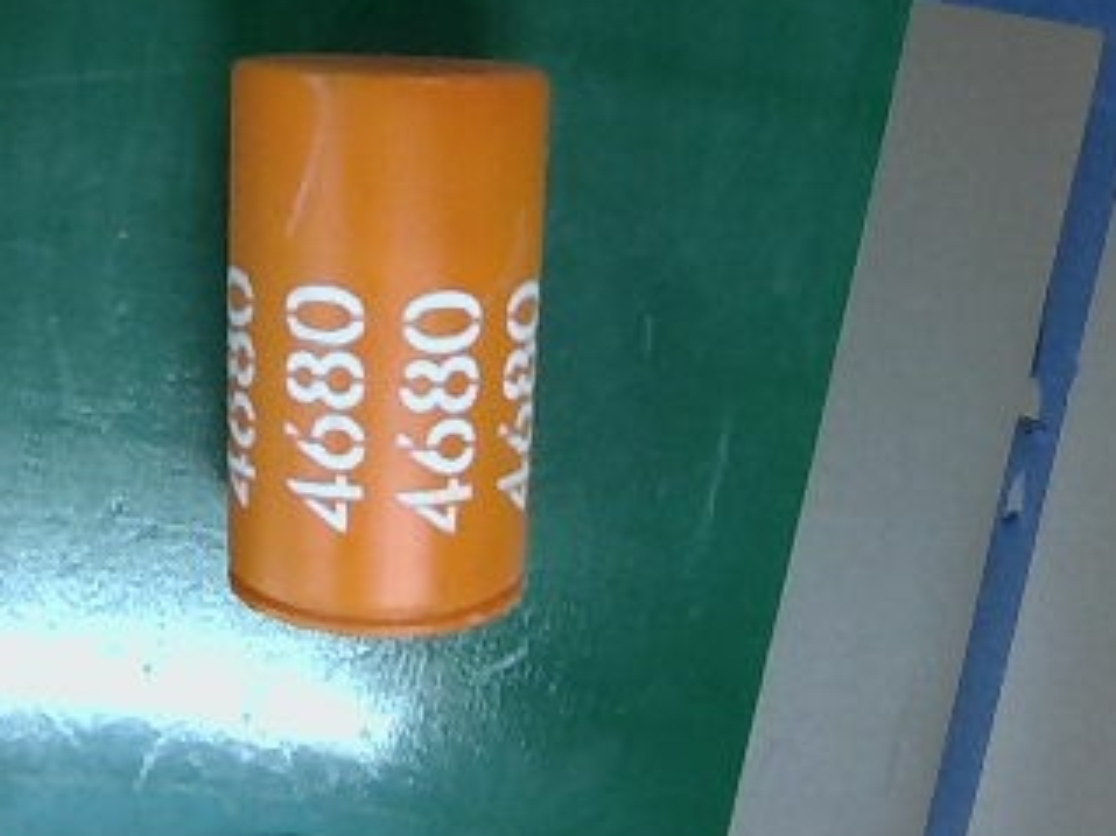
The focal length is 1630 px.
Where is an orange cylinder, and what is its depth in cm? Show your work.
Pixel: (383, 288)
Edges: (372, 632), (391, 59)
Span in the image = √((391 − 372)² + (632 − 59)²) = 573 px
Actual span ≈ 8.1 cm
Distance from the camera = focal length × actual span ÷ span in the image = 1630 × 8.1 ÷ 573 = 23.0 cm
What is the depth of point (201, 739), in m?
0.27
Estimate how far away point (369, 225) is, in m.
0.22
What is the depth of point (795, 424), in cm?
26.6
